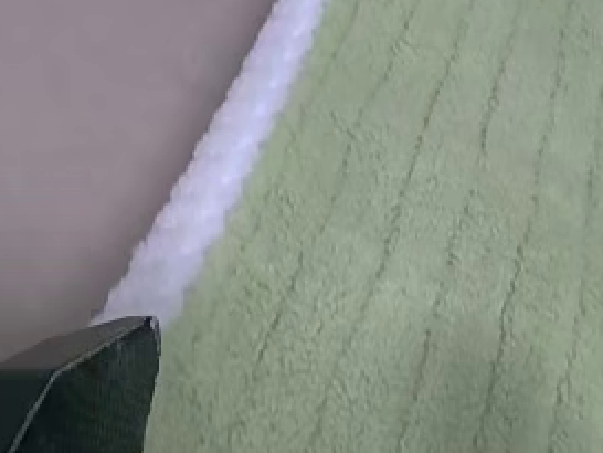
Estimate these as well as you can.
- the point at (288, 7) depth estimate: 184 mm
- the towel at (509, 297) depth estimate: 139 mm
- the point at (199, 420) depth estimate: 114 mm
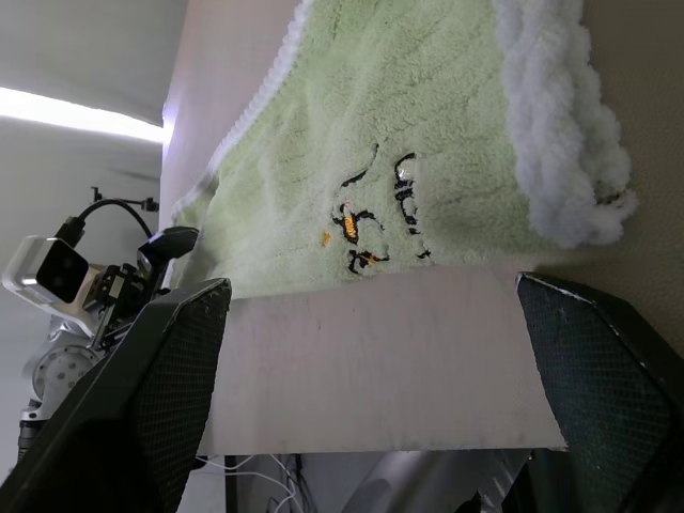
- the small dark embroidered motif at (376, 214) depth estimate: 132 mm
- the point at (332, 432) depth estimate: 187 mm
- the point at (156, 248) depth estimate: 370 mm
